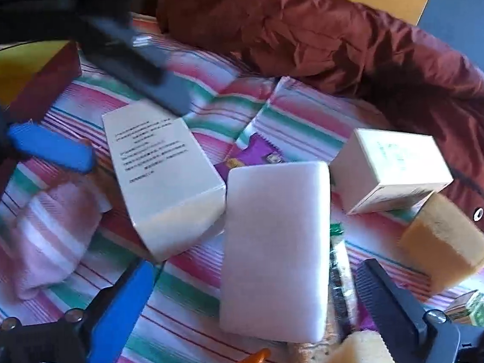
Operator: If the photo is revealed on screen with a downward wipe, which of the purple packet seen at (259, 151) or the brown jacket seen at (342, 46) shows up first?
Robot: the brown jacket
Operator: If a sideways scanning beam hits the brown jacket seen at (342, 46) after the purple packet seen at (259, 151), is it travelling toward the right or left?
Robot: right
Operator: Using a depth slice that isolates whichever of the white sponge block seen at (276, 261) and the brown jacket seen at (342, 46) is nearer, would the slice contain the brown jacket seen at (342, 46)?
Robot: no
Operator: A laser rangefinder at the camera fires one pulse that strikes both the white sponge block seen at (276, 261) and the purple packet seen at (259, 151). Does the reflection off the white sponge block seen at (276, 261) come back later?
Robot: no
